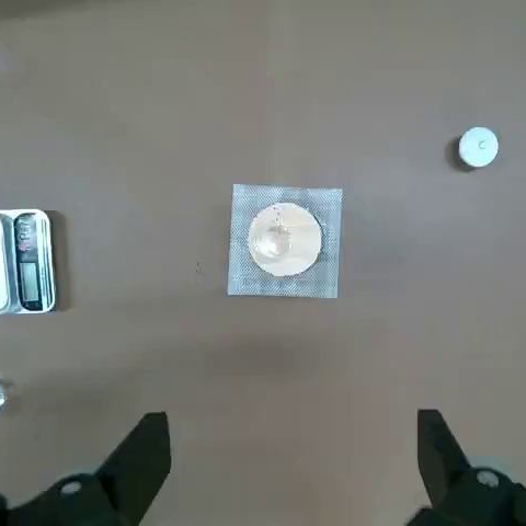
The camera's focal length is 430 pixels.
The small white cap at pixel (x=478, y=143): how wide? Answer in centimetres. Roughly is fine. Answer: 5
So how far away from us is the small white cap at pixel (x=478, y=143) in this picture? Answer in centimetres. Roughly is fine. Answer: 56
